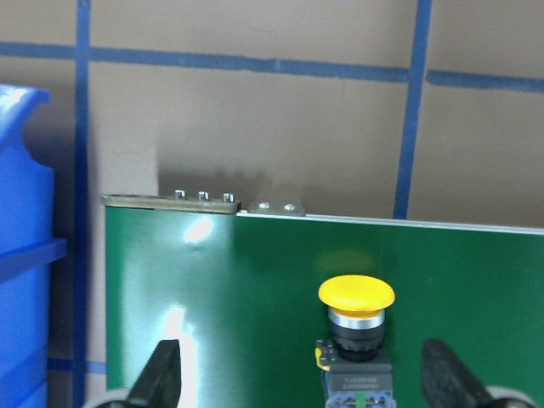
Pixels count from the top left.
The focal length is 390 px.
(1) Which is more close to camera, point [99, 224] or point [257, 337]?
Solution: Point [257, 337] is closest.
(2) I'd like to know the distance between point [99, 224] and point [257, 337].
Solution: Close to 0.154m.
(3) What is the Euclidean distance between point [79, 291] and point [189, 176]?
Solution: Somewhere around 0.128m.
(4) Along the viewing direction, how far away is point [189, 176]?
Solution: It's about 0.295m away.
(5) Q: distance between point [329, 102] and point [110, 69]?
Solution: Roughly 0.161m.
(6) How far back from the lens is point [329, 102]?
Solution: 0.284m or so.
